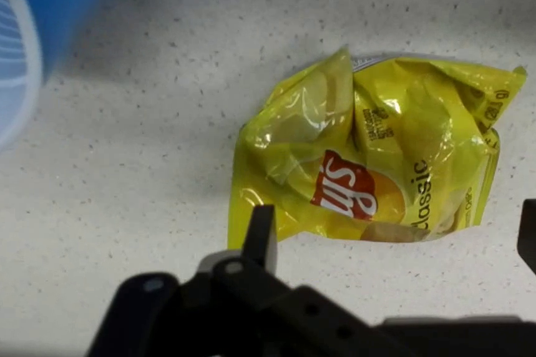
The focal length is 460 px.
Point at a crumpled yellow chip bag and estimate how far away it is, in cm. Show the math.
Location: (371, 155)
Opposite edges: (366, 240), (386, 58)
Apparent span = √((386 − 366)² + (240 − 58)²) = 183 px
Actual span ≈ 9.5 cm
Depth = focal length × actual span ÷ apparent span = 460 × 9.5 ÷ 183 = 23.9 cm
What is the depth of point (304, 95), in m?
0.207
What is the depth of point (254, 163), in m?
0.211
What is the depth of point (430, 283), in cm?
34.2
